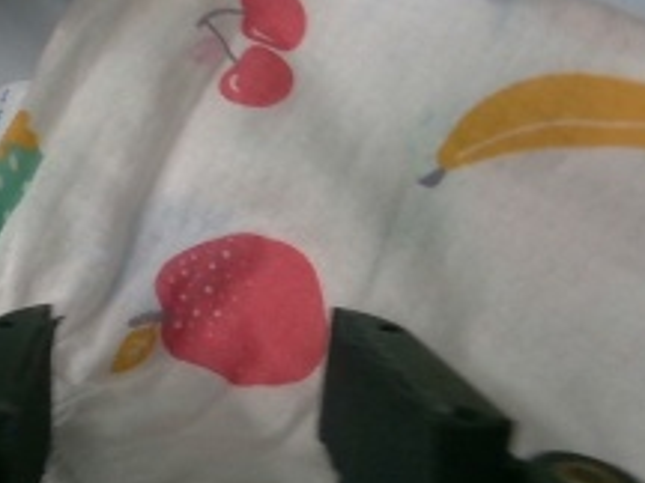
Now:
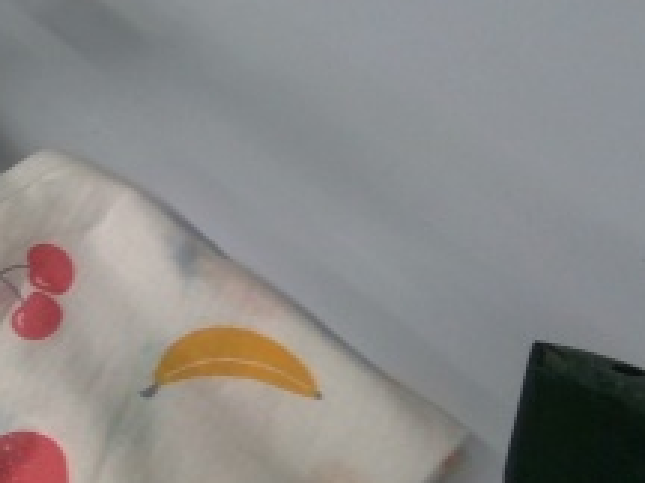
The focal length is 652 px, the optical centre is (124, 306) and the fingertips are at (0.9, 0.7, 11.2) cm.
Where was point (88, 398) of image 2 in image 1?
[349, 181]
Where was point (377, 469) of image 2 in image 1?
out of view
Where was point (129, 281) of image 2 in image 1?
[398, 23]
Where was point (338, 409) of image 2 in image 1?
out of view
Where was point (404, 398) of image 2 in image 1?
out of view
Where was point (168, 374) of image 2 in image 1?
[462, 153]
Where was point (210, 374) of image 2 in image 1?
[538, 147]
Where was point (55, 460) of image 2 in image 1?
[296, 272]
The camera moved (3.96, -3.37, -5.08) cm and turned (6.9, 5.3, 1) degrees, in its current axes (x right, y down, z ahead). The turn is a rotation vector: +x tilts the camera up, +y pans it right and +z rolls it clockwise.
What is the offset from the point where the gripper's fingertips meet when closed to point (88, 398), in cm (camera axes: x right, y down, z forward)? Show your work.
In image 1: (349, 181)
Lens distortion: small
Without the rotation = (349, 181) rotated by (-6.9, -5.3, -1) degrees = (279, 260)
Disparity in x = 279 − 88 = 191 px
Pixels from centre = 279 − 124 = 155 px
Depth = (focal length × move right − pixels from centre × move ahead) / disparity = (652 × 3.96 − 155 × (-5.08)) / 191 = (2581.92 − (-787.4)) / 191 = 3369.32 / 191 = 17.6 cm
Right of the camera = (x − centre x) × depth / focal length = (88 − 124) × 17.6 / 652 = -1.0 cm
Down from the camera = (y − centre y) × depth / focal length = (398 − 306) × 17.6 / 652 = 2.5 cm
From the fingertips = (right, down, depth) − fingertips = (-1.0, 2.5, 17.6) − (0.9, 0.7, 11.2) = (-1.9, 1.8, 6.4) cm
Would closing now pinch that exact spot? no
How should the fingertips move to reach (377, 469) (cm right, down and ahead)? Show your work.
In image 1: out of view, so can't triangulate
Estimated depth ≈ 15.1 cm
Right of the camera = (x − centre x) × depth / focal length = (377 − 124) × 15.1 / 652 = 5.9 cm
Down from the camera = (y − centre y) × depth / focal length = (469 − 306) × 15.1 / 652 = 3.8 cm
From the fingertips = (right, down, depth) − fingertips = (5.9, 3.8, 15.1) − (0.9, 0.7, 11.2) = (5.0, 3.1, 3.9) cm
Would closing now pinch that exact spot? no
